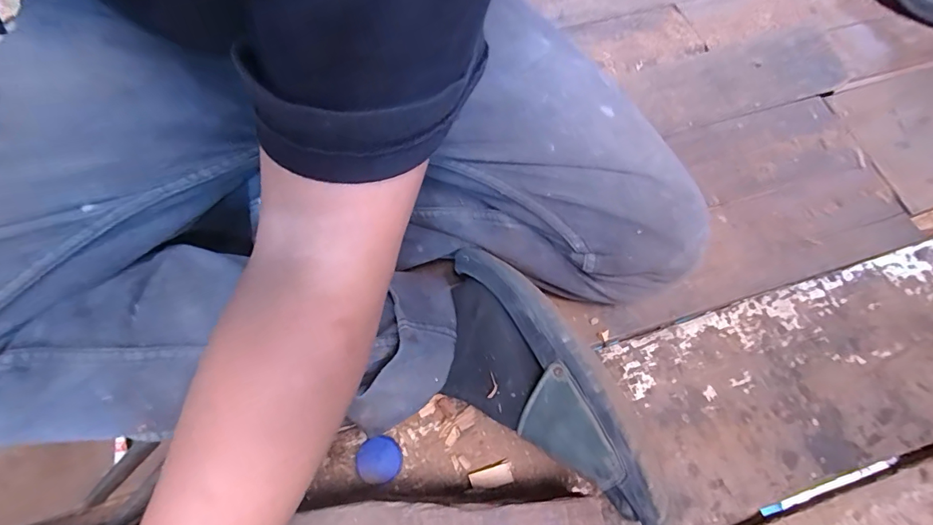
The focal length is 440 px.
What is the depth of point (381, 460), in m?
0.378
